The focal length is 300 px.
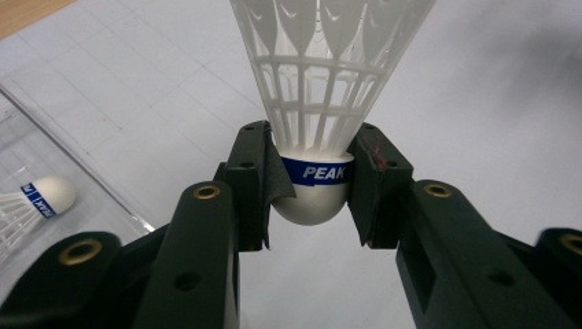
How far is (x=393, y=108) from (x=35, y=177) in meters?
0.291

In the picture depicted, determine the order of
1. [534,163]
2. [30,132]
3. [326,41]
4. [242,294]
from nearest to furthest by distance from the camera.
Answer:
[326,41] < [242,294] < [30,132] < [534,163]

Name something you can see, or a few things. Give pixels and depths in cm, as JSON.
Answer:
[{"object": "white shuttlecock", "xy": [312, 103], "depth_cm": 8.2}]

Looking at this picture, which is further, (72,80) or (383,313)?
(72,80)

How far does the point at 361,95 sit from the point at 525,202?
0.236 m

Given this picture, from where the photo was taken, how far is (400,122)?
0.261 meters

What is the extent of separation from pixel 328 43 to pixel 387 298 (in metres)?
0.187

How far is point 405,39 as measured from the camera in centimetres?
7.5

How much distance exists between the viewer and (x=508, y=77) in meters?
0.292

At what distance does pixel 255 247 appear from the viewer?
3.46 inches

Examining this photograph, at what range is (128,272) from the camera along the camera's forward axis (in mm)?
63

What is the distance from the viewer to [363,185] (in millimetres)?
92

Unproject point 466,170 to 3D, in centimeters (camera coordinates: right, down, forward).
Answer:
(14.5, 0.5, 24.6)

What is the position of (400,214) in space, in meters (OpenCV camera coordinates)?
(0.031, 0.014, 0.085)

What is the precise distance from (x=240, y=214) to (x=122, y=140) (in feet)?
0.644

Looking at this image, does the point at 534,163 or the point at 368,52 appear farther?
the point at 534,163

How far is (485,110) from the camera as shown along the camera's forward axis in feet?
0.898

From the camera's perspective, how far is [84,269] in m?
0.054
